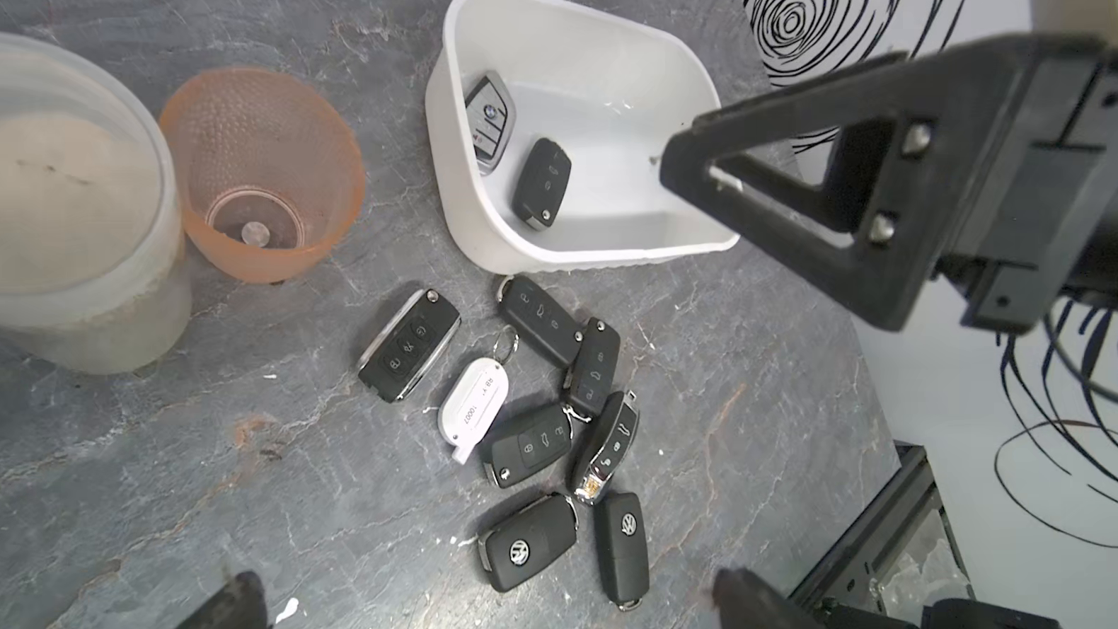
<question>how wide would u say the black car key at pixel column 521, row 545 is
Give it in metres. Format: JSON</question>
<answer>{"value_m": 0.035}</answer>
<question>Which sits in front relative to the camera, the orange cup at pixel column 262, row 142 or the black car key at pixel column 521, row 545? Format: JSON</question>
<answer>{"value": "orange cup"}</answer>
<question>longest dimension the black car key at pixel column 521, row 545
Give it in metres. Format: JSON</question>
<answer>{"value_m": 0.065}</answer>
